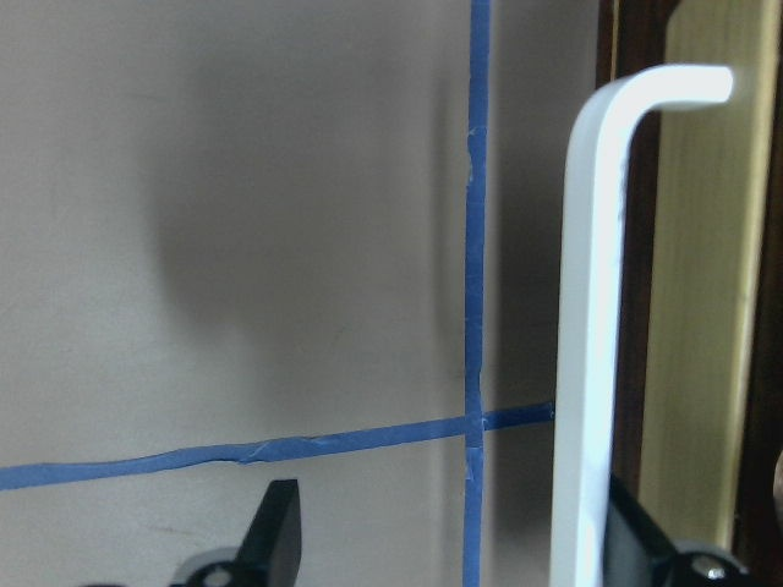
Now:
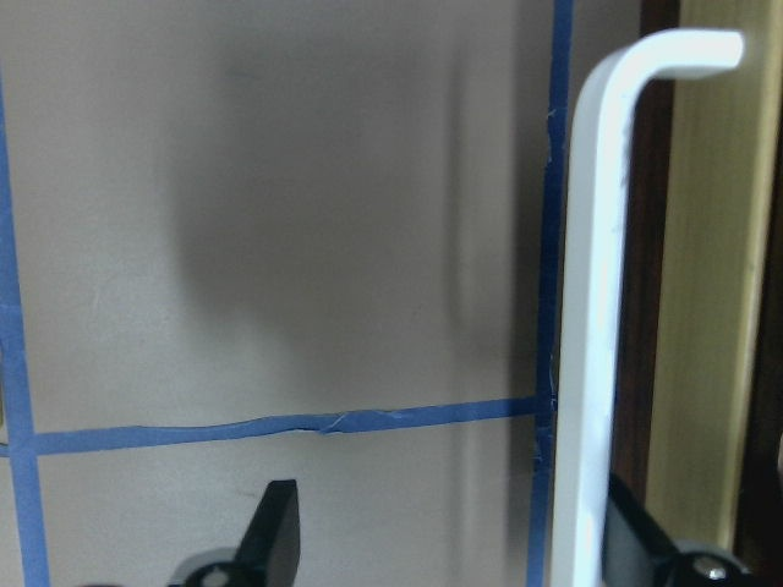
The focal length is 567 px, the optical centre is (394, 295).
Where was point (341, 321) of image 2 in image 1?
[259, 347]
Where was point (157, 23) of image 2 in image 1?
[49, 44]
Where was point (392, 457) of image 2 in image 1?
[317, 485]
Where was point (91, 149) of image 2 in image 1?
out of view
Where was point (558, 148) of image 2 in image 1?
[479, 167]
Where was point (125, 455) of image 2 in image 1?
[30, 494]
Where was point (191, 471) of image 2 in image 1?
[102, 508]
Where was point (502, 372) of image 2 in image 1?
[429, 394]
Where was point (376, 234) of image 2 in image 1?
[292, 257]
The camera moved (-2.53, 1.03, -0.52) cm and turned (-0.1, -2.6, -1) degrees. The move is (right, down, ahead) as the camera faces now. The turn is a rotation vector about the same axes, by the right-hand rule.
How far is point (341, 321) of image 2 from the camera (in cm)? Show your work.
In image 1: (259, 347)
Lens distortion: small
With the camera's turn undone = (259, 347) rotated by (0.1, 2.6, 1) degrees = (285, 343)
Parallax in x = 285 - 341 = -56 px
Pixels from centre = 285 - 394 = -109 px
Depth = (focal length * move right - pixels from centre * move ahead) / parallax = (567 * (-2.53) - (-109) * (-0.52)) / (-56) = (-1434.51 - 56.68) / (-56) = -1491.19 / (-56) = 26.6 cm
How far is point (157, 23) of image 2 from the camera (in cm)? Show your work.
In image 1: (49, 44)
Lens distortion: small
With the camera's turn undone = (49, 44) rotated by (0.1, 2.6, 1) degrees = (87, 44)
Parallax in x = 87 - 157 = -70 px
Pixels from centre = 87 - 394 = -307 px
Depth = (focal length * move right - pixels from centre * move ahead) / parallax = (567 * (-2.53) - (-307) * (-0.52)) / (-70) = (-1434.51 - 159.64) / (-70) = -1594.15 / (-70) = 22.8 cm
